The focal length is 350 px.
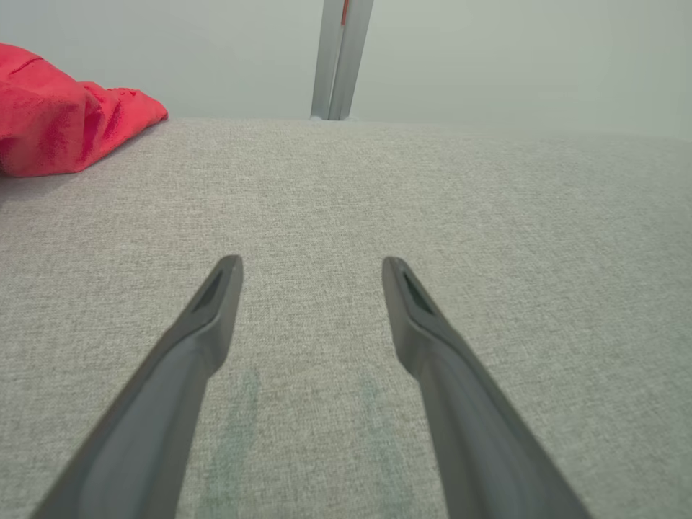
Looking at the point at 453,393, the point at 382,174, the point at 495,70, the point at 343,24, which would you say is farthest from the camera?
the point at 495,70

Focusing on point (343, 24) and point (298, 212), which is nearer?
point (298, 212)

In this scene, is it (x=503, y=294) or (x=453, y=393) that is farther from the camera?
(x=503, y=294)

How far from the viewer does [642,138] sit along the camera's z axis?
47.8 cm

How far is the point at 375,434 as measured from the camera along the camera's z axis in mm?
136

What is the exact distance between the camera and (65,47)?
43.9 cm

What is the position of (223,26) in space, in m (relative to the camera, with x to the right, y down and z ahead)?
(-0.182, -0.349, 0.489)

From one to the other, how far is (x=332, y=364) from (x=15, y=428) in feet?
0.388

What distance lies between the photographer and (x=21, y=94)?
6.19 inches

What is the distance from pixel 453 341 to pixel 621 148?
46.9cm

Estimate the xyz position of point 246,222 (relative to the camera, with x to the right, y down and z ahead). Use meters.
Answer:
(-0.058, -0.022, 0.199)

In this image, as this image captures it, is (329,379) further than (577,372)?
No

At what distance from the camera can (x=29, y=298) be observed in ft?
0.456

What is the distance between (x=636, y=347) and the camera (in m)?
0.193

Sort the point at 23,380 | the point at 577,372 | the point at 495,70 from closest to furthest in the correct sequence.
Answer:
the point at 23,380, the point at 577,372, the point at 495,70

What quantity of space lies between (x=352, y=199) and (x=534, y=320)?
123mm

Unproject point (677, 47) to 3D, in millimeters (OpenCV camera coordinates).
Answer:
(672, -431, 743)

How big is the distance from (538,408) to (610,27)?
818mm

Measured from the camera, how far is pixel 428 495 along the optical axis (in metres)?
0.127

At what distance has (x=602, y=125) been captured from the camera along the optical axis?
0.837 meters

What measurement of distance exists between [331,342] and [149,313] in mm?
82

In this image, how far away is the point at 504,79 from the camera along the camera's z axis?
69.1 cm

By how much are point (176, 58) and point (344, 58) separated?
0.272 meters
